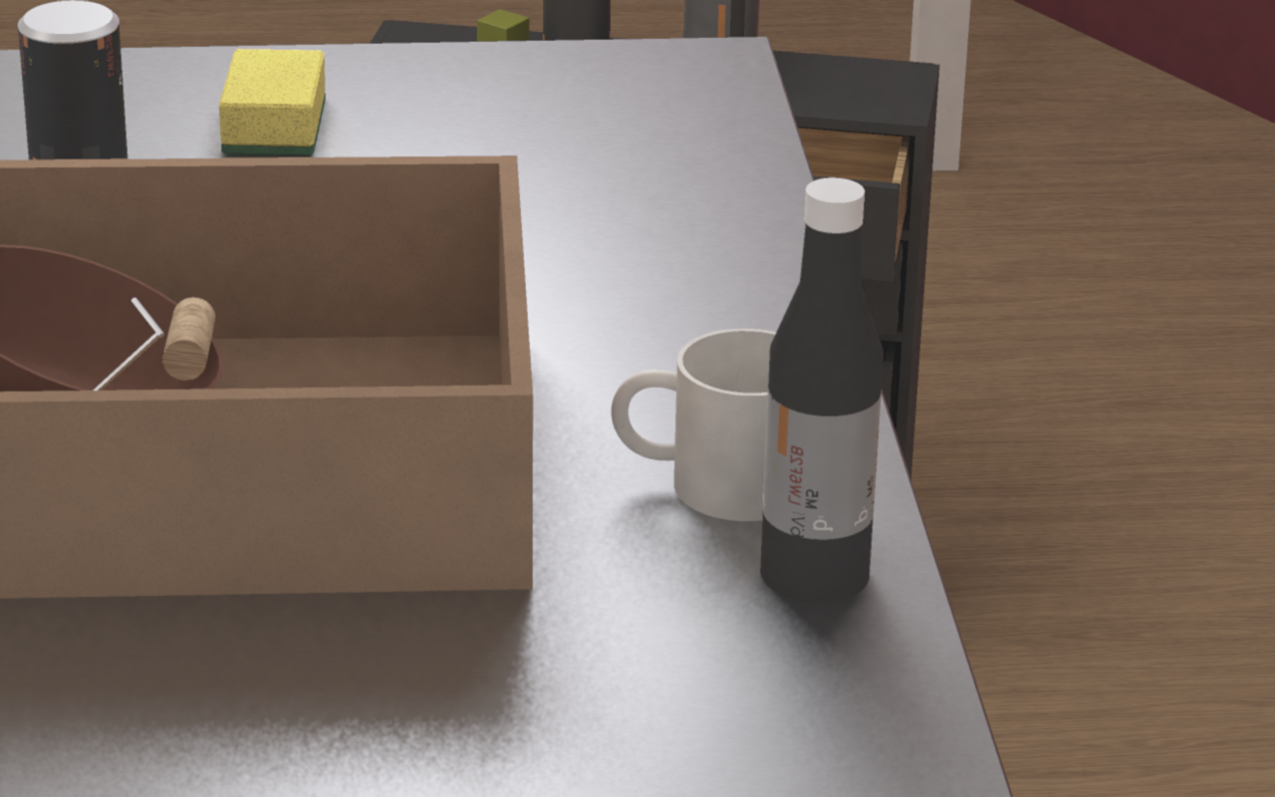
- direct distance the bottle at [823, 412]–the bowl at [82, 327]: 46 cm
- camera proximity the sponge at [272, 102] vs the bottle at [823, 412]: The bottle
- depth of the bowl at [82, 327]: 186 cm
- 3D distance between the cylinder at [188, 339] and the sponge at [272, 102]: 47 cm
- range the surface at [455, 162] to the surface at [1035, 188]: 256 cm
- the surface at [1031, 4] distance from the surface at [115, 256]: 322 cm
